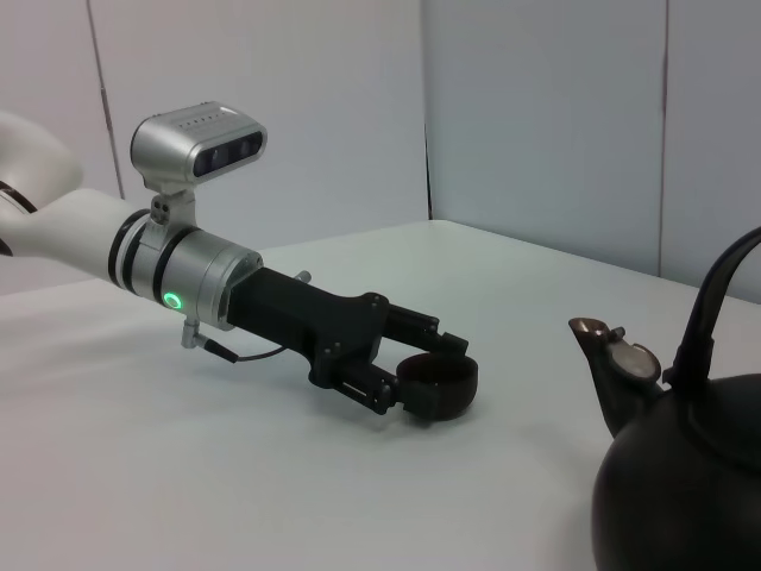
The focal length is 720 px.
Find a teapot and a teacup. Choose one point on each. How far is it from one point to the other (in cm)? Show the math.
Teapot: pixel (690, 488), depth ≈ 21.5 cm
Teacup: pixel (436, 384), depth ≈ 42.9 cm
Gap in the image plane ≈ 6.0 cm
Depth gap = 42.9 - 21.5 = 21.4 cm
Straight-line distance = √(gap in the image plane² + depth gap²) = √(6.0² + 21.4²) = 22.2 cm
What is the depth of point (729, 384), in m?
0.25
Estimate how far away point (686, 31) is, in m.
0.62
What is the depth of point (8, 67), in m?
0.74
